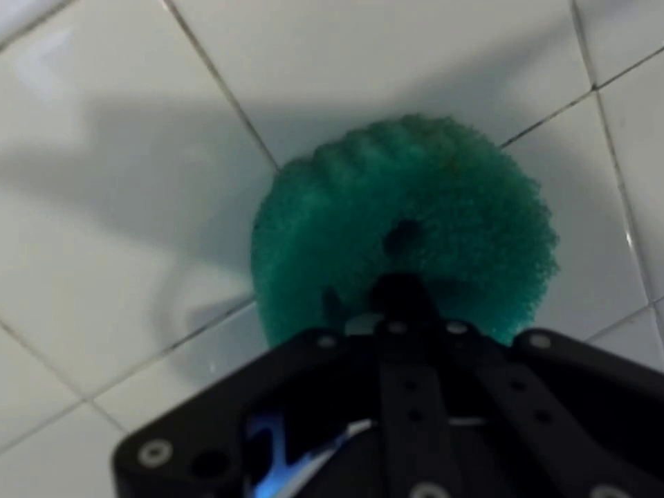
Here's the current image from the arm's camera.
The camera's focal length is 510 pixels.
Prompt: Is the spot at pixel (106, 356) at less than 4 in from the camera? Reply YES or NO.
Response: NO

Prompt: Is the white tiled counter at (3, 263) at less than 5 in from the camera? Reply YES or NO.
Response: NO

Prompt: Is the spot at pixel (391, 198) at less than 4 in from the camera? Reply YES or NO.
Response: NO

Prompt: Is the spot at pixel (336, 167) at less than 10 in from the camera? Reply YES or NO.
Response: YES

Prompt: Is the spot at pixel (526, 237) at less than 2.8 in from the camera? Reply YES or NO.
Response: NO

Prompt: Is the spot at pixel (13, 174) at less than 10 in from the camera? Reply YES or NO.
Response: YES

